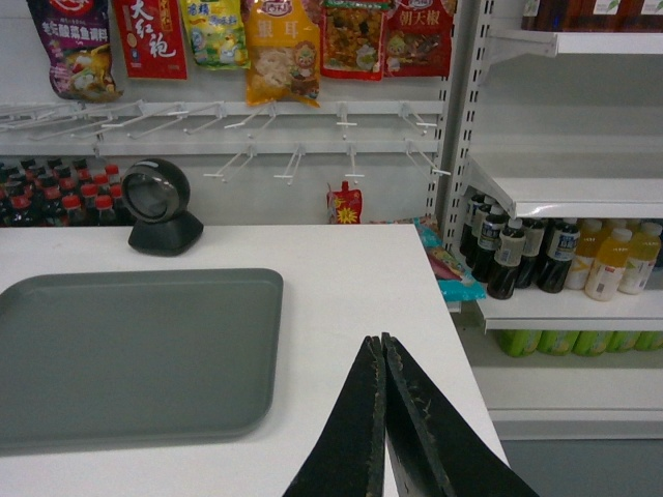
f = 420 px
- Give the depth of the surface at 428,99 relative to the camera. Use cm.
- 104.7 centimetres or so.
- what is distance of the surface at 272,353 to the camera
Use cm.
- Looks like 43.9 centimetres.
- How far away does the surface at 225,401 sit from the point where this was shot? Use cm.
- I'd estimate 39.4 centimetres.
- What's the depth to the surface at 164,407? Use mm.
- Somewhere near 388 millimetres.
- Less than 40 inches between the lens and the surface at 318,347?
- Yes
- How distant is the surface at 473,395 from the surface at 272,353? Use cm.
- Approximately 20.9 centimetres.
